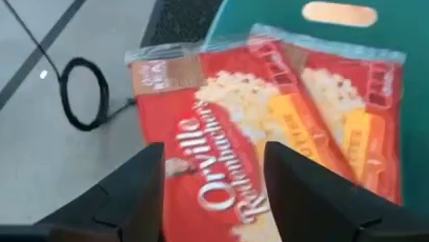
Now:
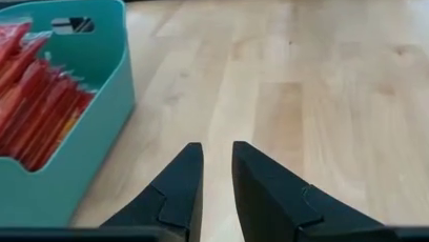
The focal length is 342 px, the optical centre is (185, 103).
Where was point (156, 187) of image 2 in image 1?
on the gripper
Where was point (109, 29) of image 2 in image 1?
[404, 30]
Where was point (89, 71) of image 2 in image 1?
hidden
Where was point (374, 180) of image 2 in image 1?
out of view
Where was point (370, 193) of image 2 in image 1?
out of view
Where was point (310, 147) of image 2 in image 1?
out of view
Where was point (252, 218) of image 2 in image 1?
on the gripper
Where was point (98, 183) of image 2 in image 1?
out of view
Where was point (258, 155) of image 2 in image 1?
on the gripper
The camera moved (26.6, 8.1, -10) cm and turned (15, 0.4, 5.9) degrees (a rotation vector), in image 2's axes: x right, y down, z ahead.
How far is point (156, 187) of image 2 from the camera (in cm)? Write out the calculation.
In image 1: it moves with the camera, so can't triangulate
Depth ≈ 7.4 cm
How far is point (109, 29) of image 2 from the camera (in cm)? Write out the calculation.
In image 1: (404, 30)
Lens distortion: small
With the camera's turn undone = (404, 30) rotated by (-15, -0.4, -5.9) degrees = (391, 99)
Disparity in x = 391 − 109 = 282 px
Pixels from centre = 391 − 185 = 206 px
Depth = (focal length × move right − pixels from centre × move ahead) ÷ disparity = (342 × 26.6 − 206 × (-10)) ÷ 282 = (9097.2 − (-2060)) ÷ 282 = 11157.2 ÷ 282 = 39.6 cm
